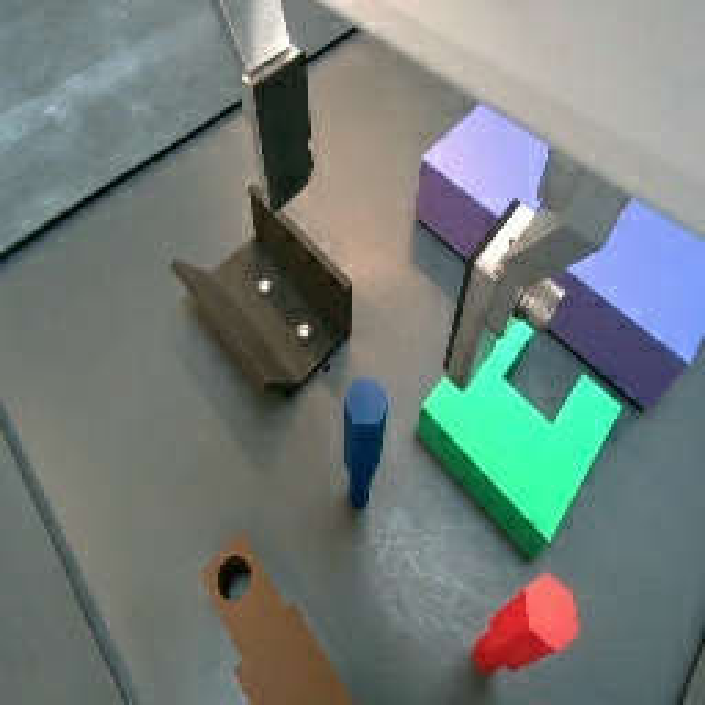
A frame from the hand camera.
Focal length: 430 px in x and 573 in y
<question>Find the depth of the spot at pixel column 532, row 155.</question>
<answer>37.8cm.</answer>
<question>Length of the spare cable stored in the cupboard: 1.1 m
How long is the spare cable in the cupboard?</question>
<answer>1.1 m</answer>
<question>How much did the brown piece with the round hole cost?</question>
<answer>I can't tell its price from a photo.</answer>
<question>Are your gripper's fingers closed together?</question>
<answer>No, the two fingers are spread apart.</answer>
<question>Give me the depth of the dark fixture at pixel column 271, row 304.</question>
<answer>36.4cm.</answer>
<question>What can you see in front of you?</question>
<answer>I can see my two gripper fingers, a dark angled bracket with two screws, a purple block, a green notched block, a blue peg, a red peg and a brown piece with a hole, all on a grey surface.</answer>
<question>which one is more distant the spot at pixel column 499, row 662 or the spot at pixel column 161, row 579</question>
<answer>The spot at pixel column 161, row 579.</answer>
